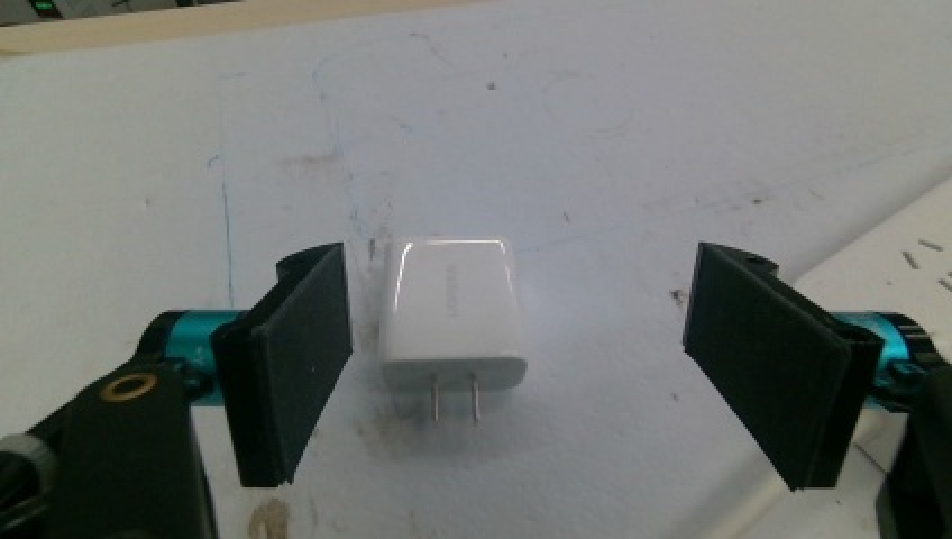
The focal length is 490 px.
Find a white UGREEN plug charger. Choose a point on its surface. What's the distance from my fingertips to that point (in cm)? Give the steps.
Where the fingertips would meet: pixel (520, 296), depth ~ 11.2 cm
White UGREEN plug charger: pixel (450, 324), depth ~ 14.9 cm
Ahead = object depth - fingertip depth = 14.9 - 11.2 = 3.7 cm
Right of the fingertips ~ -1.8 cm
Down from the fingertips ~ 1.1 cm
Distance = sqrt(ahead**2 + right**2 + down**2) = sqrt(3.7**2 + (-1.8)**2 + 1.1**2) = 4.3 cm
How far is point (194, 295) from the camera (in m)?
0.183
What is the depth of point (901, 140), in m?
0.264
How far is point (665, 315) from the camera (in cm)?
18.8
